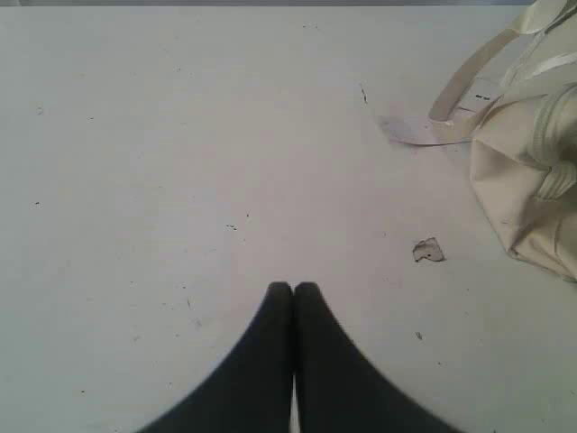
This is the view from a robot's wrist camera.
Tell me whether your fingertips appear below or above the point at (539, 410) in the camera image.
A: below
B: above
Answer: B
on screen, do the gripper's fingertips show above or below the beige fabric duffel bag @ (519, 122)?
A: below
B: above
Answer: A
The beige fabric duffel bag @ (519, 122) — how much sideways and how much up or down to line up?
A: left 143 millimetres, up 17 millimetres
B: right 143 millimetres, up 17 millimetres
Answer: B
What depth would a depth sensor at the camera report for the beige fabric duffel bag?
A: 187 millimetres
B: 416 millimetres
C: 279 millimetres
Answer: C
